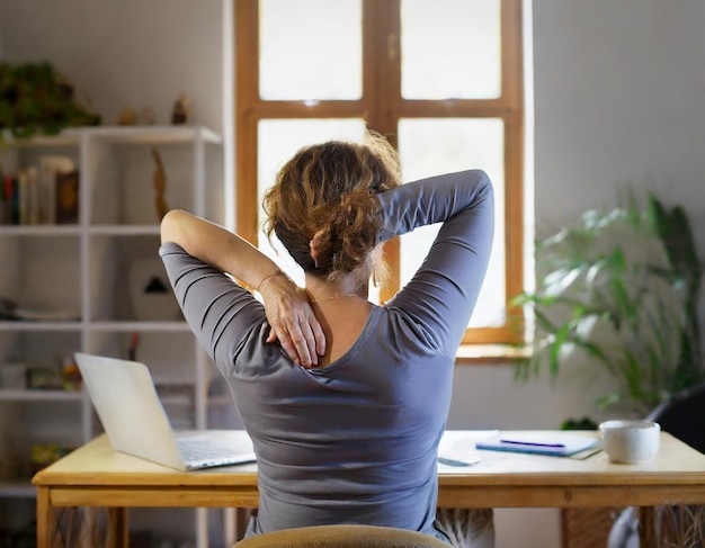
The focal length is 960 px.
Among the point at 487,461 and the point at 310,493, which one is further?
the point at 487,461

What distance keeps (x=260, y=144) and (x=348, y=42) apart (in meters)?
0.59

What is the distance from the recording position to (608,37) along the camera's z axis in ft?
13.1

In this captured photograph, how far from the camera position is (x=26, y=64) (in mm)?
3869

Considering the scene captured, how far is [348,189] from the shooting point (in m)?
1.59

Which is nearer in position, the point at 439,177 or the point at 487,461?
the point at 439,177

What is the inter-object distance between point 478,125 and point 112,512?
2.51 m

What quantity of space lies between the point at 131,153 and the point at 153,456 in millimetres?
2222

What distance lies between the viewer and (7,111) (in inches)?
146

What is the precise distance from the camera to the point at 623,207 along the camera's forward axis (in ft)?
13.1

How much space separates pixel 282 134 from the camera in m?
4.24

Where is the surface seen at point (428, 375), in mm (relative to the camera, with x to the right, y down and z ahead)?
(123, 164, 1561)

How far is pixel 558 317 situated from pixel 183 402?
1.56 meters

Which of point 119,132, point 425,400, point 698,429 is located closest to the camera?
point 425,400

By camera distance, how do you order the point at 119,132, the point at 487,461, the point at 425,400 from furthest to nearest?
the point at 119,132 → the point at 487,461 → the point at 425,400

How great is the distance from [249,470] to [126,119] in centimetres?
220

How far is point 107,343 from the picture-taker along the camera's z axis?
3945mm

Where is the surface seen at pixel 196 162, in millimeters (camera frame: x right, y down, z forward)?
(-596, -426, 3674)

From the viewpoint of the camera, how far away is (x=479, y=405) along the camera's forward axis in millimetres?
4008

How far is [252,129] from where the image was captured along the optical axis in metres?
4.22

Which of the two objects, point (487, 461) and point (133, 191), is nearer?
point (487, 461)

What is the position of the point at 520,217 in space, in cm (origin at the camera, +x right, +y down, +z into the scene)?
(74, -25, 420)

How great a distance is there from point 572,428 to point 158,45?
230 centimetres
